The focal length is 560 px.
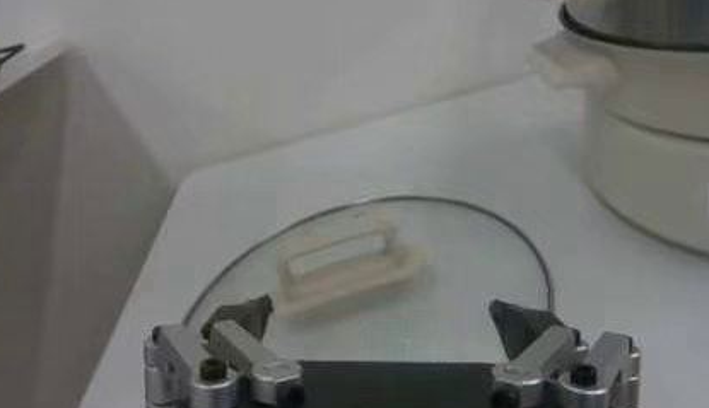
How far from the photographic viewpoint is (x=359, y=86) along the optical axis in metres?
0.697

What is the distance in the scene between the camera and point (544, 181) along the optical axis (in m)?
0.493

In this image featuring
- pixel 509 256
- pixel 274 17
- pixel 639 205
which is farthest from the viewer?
pixel 274 17

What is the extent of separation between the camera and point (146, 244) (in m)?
0.795

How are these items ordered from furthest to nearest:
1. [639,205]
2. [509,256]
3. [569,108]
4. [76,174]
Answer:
[76,174]
[569,108]
[509,256]
[639,205]

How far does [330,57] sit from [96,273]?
461 millimetres

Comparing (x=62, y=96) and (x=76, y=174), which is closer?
(x=62, y=96)

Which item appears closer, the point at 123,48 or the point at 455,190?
the point at 455,190

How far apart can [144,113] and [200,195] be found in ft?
0.462

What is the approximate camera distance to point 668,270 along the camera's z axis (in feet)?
1.210

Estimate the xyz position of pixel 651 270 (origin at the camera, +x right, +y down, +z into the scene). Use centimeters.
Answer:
(19.8, 4.4, 37.3)

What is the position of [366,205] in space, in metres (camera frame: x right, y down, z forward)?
(0.011, 0.001, 0.535)

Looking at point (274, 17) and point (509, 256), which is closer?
point (509, 256)

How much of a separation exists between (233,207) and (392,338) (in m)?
0.286

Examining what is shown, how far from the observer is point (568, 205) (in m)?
0.456

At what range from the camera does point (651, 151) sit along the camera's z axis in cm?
35.7

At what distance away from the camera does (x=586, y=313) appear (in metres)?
0.359

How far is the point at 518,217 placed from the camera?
1.512 feet

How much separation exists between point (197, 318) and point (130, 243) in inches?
15.34

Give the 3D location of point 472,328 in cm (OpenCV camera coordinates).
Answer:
(7.8, 8.1, 37.4)

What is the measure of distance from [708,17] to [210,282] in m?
0.407

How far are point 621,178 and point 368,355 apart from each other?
218 millimetres

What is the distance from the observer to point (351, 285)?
1.298 feet
